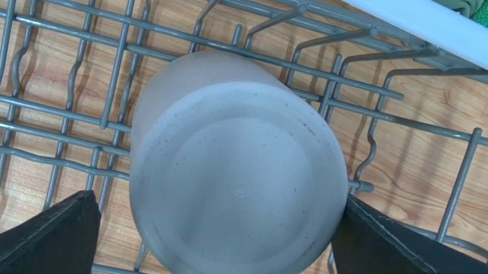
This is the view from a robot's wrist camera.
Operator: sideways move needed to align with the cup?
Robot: 0.3 inches to the right
